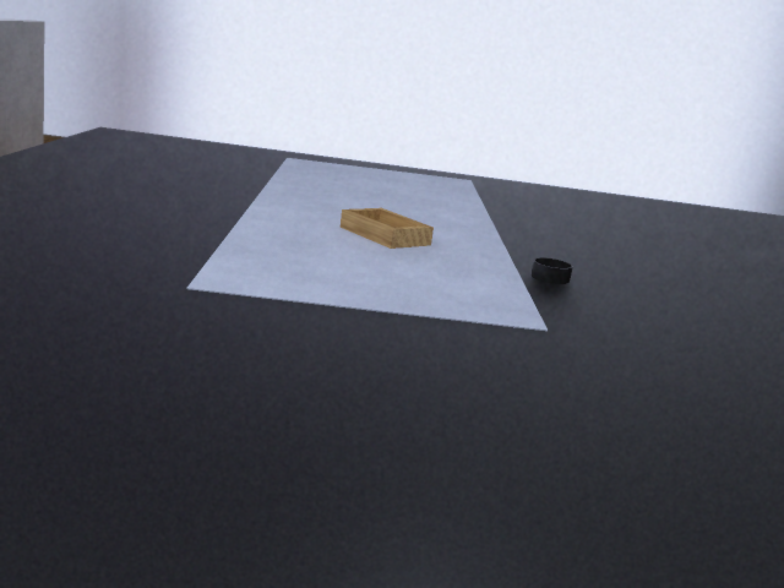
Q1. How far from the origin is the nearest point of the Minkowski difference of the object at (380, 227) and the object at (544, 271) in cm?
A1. About 10.0 cm.

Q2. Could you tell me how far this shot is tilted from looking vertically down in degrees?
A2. About 73 deg.

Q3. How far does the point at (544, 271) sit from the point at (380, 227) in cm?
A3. About 15.0 cm.

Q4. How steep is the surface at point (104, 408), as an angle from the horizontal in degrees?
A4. About 0 deg.

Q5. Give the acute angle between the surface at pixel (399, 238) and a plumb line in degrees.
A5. About 0 deg.

